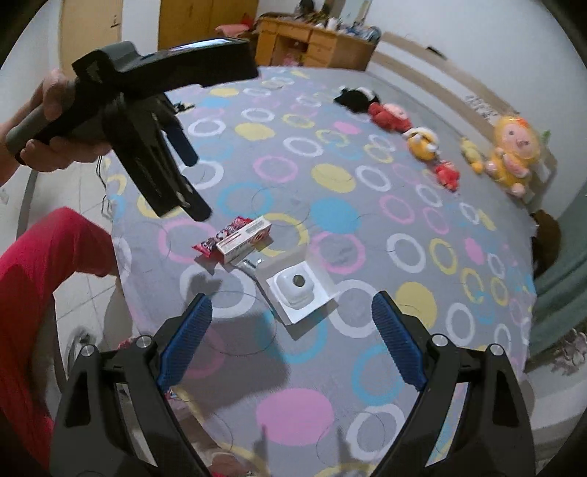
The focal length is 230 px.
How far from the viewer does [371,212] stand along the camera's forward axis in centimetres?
50.1

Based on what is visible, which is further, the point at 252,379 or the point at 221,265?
the point at 221,265

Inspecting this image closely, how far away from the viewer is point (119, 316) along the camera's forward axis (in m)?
0.599

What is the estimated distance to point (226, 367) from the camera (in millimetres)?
262

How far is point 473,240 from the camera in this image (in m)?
0.552

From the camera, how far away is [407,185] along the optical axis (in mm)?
618

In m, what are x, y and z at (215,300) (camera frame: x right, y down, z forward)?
(-0.116, 0.097, 0.314)

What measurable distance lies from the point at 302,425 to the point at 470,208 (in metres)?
0.875

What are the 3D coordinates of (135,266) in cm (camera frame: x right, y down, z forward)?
(-26.9, 5.2, 31.1)

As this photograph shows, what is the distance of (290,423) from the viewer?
9.10 inches

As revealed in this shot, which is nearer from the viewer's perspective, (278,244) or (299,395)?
(299,395)

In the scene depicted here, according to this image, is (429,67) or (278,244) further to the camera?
(429,67)

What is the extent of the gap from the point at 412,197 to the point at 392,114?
47.5cm

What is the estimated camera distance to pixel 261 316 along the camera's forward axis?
319 mm

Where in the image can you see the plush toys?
[510, 158]

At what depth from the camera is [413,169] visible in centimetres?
69.1

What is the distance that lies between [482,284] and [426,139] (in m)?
0.566

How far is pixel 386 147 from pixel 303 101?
1.275ft
